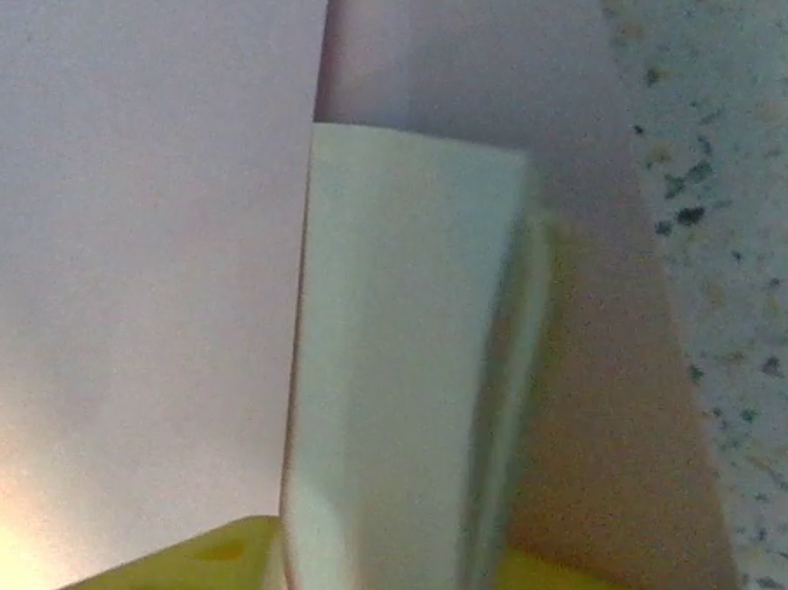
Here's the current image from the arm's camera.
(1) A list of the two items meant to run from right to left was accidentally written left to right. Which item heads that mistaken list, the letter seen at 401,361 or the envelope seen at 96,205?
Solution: the envelope
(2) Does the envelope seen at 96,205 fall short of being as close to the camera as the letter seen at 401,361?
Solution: yes
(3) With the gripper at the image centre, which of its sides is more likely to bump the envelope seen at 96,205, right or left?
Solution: left
